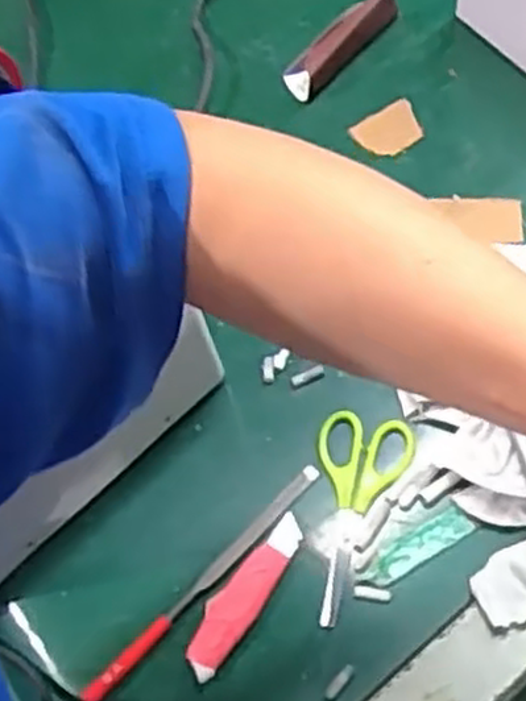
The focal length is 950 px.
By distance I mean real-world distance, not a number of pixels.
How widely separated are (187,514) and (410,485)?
0.140 meters

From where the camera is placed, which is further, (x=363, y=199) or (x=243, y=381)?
(x=243, y=381)

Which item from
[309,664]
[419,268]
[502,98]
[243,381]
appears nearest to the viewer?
[419,268]

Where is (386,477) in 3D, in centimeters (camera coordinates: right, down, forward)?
(7.8, 7.9, 59.1)

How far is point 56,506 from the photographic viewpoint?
1.900 feet

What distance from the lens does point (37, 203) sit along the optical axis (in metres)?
0.283

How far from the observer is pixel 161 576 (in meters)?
0.591

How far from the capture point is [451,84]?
73.6 centimetres

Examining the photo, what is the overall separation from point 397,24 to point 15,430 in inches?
22.56

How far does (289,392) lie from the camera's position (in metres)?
0.632

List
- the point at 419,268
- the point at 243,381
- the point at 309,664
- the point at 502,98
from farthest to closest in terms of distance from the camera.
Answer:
the point at 502,98 → the point at 243,381 → the point at 309,664 → the point at 419,268

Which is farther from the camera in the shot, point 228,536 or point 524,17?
point 524,17

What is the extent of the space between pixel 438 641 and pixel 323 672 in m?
0.067

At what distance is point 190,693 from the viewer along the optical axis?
1.817 feet

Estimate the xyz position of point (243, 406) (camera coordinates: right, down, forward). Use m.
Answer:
(-0.012, 0.036, 0.635)

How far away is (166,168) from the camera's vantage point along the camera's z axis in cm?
30.3

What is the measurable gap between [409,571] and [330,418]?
10.9cm

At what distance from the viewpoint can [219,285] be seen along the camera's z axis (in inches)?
12.09

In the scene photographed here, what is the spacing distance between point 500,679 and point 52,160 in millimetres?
389

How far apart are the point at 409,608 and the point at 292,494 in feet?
0.328

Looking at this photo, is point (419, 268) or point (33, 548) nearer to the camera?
point (419, 268)

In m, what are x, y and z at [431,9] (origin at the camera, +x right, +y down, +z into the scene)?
(0.147, -0.298, 0.797)

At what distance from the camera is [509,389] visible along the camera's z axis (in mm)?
264
